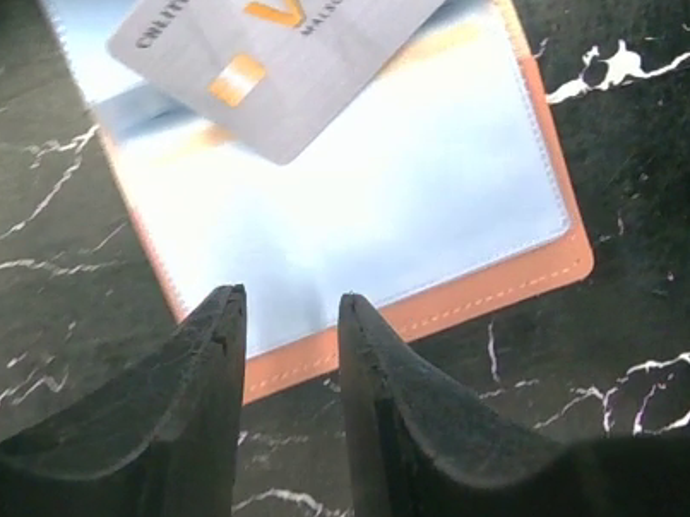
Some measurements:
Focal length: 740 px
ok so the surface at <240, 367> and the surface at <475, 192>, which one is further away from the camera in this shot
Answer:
surface at <475, 192>
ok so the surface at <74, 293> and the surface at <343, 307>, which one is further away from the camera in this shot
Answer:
surface at <74, 293>
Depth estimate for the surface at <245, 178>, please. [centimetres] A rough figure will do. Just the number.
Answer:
18
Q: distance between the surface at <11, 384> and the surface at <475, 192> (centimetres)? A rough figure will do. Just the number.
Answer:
13
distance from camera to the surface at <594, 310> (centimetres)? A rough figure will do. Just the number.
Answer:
20
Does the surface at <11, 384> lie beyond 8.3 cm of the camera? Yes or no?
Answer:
yes
